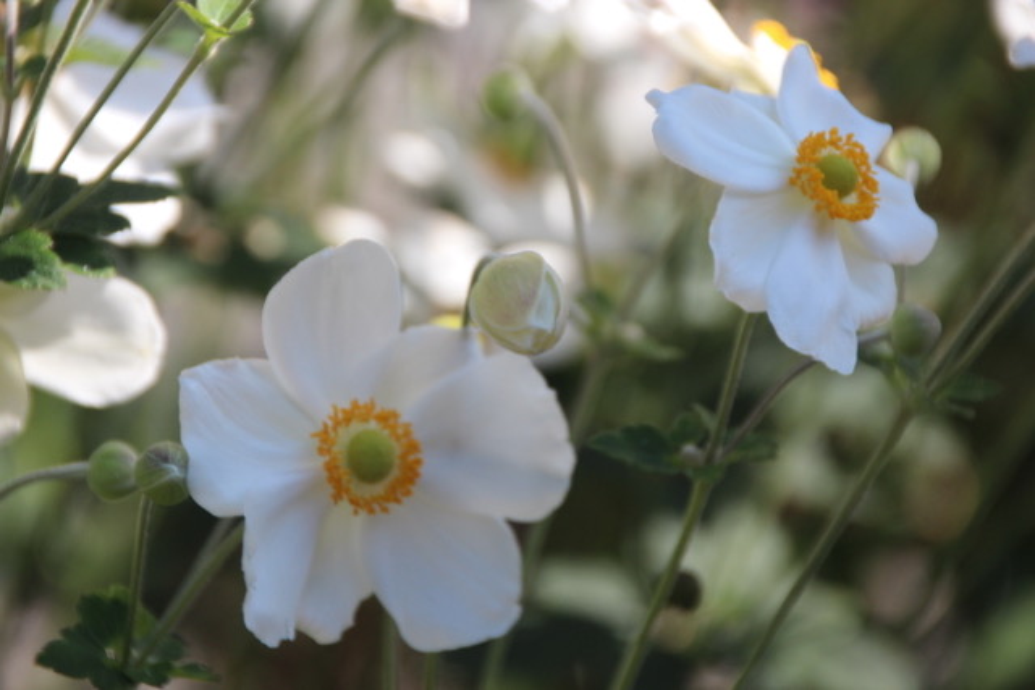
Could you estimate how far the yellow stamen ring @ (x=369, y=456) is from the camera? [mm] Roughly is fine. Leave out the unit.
358
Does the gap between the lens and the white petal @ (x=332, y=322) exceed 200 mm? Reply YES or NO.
YES.
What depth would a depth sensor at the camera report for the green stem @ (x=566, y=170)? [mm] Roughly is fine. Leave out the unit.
441
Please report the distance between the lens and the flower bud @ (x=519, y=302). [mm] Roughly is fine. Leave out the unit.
348
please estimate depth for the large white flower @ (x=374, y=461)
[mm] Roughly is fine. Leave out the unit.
359
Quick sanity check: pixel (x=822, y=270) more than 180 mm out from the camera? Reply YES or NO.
YES.
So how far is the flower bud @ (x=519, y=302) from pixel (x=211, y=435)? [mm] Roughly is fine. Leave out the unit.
55
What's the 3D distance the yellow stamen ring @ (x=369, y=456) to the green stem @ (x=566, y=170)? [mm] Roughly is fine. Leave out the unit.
105
